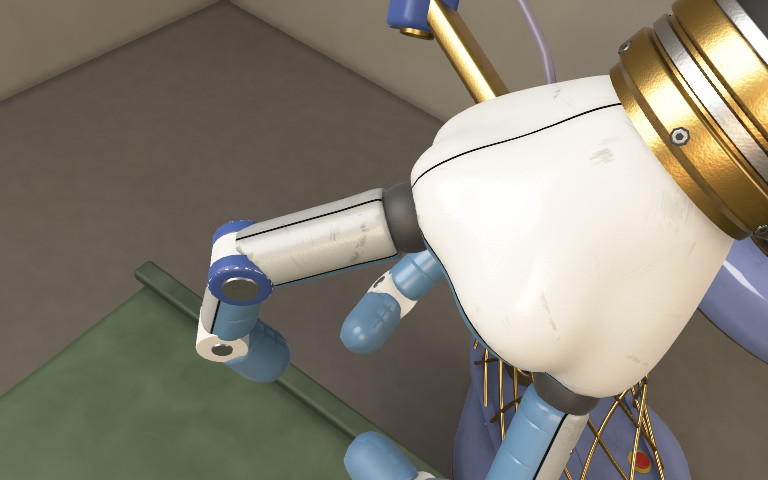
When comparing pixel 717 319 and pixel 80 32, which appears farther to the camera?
pixel 80 32

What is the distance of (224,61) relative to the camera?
2.33m

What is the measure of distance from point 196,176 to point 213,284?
183.8cm

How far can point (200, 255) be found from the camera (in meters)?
1.75

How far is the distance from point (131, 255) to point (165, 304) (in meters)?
1.07

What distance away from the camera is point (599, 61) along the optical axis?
188.2 centimetres

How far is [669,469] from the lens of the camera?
1.29m

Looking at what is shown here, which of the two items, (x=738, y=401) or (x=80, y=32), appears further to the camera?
(x=80, y=32)

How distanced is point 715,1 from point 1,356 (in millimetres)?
1645

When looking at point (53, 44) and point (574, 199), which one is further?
point (53, 44)

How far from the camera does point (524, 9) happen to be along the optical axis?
0.617 ft

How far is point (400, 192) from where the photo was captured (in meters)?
0.17

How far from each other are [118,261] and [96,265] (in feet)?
0.17

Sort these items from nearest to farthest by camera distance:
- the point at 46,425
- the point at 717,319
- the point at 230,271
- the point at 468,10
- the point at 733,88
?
the point at 733,88
the point at 230,271
the point at 46,425
the point at 717,319
the point at 468,10

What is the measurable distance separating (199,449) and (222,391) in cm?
6.3

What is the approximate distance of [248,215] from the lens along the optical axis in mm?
1869

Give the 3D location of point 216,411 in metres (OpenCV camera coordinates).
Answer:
(-0.167, 0.171, 0.651)

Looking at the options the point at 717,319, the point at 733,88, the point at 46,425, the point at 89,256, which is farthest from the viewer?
the point at 89,256

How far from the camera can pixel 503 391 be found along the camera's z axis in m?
1.33

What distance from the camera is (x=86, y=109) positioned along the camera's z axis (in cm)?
203.5

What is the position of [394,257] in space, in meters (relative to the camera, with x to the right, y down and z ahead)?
(0.003, 0.005, 0.175)

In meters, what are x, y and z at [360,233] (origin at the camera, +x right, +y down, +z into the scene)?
(-0.006, -0.002, 0.170)

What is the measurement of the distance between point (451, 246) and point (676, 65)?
6.3 centimetres
